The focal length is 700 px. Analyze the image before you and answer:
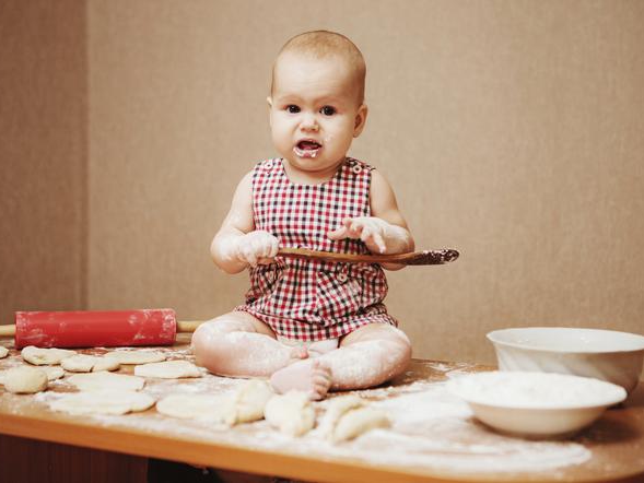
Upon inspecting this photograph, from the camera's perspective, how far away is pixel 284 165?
1201 millimetres

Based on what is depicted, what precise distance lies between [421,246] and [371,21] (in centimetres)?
58

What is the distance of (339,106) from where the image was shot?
3.60 feet

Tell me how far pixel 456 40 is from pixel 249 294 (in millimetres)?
878

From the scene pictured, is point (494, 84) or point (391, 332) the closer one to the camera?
point (391, 332)

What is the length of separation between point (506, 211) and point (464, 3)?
1.67 ft

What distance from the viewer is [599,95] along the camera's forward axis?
1574 mm

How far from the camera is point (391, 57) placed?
1.75 m

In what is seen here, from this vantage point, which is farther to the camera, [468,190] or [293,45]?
[468,190]

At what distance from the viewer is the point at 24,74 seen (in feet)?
5.95

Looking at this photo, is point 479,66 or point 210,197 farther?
point 210,197

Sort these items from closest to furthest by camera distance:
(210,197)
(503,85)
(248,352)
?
1. (248,352)
2. (503,85)
3. (210,197)

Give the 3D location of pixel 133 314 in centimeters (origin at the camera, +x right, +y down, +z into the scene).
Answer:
(-34, 13, 128)

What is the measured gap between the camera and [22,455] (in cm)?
105

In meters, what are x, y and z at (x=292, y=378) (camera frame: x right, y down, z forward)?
(-0.04, 0.18, 0.90)

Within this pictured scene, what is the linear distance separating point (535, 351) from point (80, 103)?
166 centimetres

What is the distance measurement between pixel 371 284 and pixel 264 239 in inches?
9.0

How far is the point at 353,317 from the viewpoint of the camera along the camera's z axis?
1119 mm

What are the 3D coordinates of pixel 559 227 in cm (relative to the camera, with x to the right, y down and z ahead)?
(56, -3, 163)

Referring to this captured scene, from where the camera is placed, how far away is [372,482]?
0.66 m

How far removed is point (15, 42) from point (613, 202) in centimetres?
151

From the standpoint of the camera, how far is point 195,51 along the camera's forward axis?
6.44 ft

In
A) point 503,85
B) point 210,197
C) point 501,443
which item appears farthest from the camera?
point 210,197
